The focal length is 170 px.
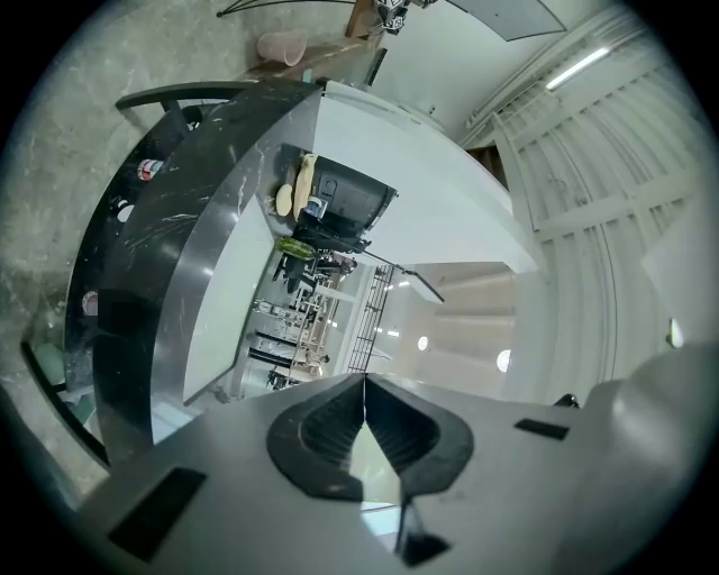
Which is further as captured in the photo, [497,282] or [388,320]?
[388,320]

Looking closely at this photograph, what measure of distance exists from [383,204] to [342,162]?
55.1 centimetres

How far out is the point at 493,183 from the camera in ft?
4.75

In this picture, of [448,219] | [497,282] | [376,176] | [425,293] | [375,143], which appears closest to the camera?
[375,143]

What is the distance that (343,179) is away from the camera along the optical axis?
1.18 m

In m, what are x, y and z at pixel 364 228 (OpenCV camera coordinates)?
(0.036, -0.624, 1.642)

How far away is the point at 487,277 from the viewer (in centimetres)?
473.2

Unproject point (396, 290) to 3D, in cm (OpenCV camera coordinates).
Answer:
(137.0, -1.6, 655.6)

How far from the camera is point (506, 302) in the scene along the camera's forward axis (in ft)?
13.04

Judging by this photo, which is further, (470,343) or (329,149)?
(470,343)

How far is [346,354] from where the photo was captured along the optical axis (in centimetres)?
608.5

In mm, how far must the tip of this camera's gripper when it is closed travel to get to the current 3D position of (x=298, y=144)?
509

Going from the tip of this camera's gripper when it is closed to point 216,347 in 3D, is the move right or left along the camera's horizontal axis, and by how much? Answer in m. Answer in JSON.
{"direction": "left", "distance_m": 0.357}

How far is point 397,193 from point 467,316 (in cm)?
510.2

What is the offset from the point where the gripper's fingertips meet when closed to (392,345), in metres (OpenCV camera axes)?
(1.203, 2.041, 6.169)

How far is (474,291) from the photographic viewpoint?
16.509 ft

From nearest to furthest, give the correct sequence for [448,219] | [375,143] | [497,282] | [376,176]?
[375,143] → [376,176] → [448,219] → [497,282]

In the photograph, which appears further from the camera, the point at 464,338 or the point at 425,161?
the point at 464,338

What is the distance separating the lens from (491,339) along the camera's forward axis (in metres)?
4.04

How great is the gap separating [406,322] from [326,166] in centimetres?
598.3

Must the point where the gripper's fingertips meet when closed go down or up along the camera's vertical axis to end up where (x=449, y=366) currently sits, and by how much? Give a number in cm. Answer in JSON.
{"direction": "down", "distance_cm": 243.4}

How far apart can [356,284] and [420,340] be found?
3235 millimetres

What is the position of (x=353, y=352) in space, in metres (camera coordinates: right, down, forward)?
(-0.286, 2.308, 6.168)

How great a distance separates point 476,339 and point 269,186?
5.79m

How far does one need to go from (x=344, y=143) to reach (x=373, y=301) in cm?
599.2

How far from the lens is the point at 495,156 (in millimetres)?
1977

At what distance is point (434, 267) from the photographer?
6406 millimetres
